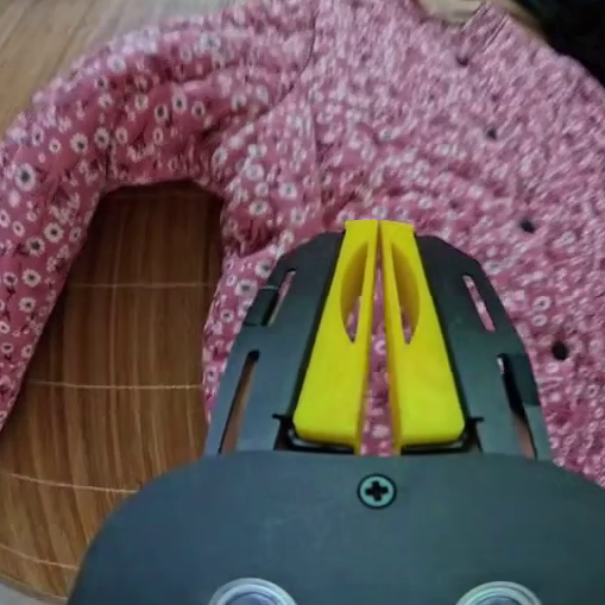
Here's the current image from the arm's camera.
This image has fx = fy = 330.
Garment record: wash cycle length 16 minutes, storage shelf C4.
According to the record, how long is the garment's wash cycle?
16 minutes
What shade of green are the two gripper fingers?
The gripper fingers aren't green; they are bright yellow.
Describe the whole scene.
A pink garment with a white floral print and dark buttons is spread out on a brown, wood-toned mat with pale stitched lines. A dark gripper with two yellow fingers reaches in from the bottom of the view. A black object is partly visible in the top right corner.
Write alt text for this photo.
A dark gripper with yellow fingers hovers over a pink floral long-sleeved garment laid on a brown slatted mat.
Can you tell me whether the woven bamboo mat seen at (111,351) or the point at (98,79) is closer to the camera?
the point at (98,79)
